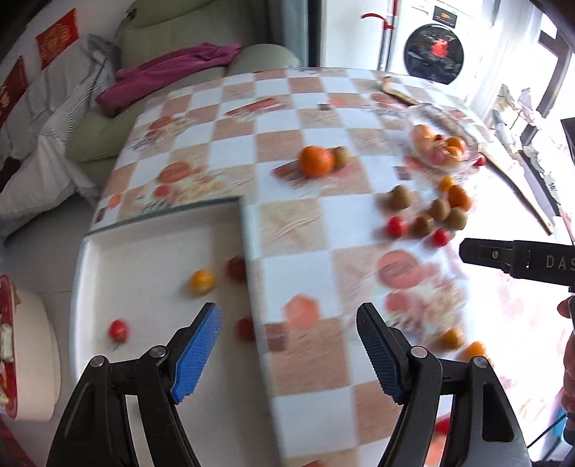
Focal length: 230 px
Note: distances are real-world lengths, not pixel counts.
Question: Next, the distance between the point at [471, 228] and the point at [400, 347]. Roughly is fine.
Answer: about 25 cm

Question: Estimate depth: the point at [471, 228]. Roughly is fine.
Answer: about 22 cm

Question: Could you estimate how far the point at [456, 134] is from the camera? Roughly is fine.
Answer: about 27 cm

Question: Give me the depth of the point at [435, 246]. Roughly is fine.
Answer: about 21 cm

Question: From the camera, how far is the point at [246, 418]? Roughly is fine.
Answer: about 14 cm

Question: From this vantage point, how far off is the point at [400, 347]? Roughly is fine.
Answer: about 7 cm

